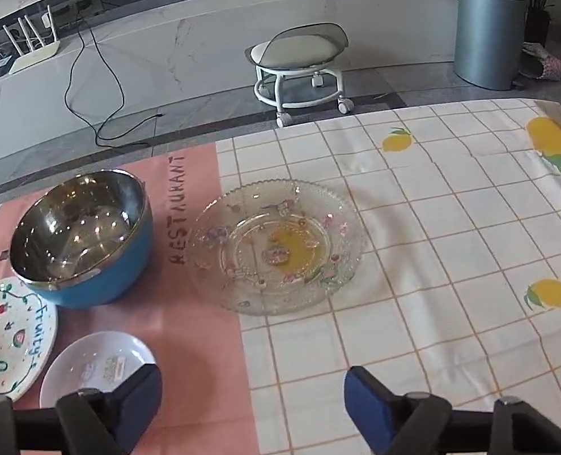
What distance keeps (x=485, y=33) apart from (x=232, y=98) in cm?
87.3

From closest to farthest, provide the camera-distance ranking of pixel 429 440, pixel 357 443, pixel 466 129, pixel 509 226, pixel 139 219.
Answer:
1. pixel 429 440
2. pixel 357 443
3. pixel 139 219
4. pixel 509 226
5. pixel 466 129

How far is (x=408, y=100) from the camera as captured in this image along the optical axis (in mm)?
1261

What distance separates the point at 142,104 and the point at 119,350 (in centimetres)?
125.3

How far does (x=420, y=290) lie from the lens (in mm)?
309

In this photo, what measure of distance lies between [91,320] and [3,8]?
1534 mm

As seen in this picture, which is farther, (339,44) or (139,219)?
(339,44)

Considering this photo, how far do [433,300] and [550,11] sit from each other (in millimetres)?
2041

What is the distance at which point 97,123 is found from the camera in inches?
54.34

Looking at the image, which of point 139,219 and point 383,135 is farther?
point 383,135

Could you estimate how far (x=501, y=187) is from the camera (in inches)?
14.95

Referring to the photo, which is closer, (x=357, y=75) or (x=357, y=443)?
(x=357, y=443)

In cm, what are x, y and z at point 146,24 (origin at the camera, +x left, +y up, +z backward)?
(41.9, 67.0, -121.9)

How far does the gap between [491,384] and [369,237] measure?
15.7 cm

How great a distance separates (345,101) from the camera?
1206 mm

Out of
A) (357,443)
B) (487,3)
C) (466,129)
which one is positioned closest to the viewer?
(357,443)

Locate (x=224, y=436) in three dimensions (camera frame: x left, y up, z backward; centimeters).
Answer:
(3.5, -13.3, -24.7)

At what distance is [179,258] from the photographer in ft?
1.176

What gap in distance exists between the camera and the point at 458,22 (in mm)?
1256

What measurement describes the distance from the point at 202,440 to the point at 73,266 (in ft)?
0.589

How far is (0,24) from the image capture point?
122.1 centimetres

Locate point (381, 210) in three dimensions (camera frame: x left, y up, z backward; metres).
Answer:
(-0.090, 0.016, -0.372)

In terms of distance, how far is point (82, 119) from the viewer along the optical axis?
1.354 m
